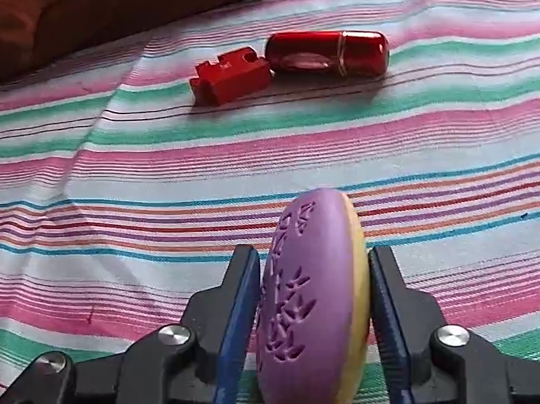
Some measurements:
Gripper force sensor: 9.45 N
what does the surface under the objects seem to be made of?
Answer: woven fabric
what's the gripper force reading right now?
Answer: The gripper force sensor reads 9.45 N.
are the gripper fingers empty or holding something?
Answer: holding something
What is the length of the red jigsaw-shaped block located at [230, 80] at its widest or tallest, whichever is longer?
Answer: 4.8 centimetres.
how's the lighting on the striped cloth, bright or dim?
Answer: bright
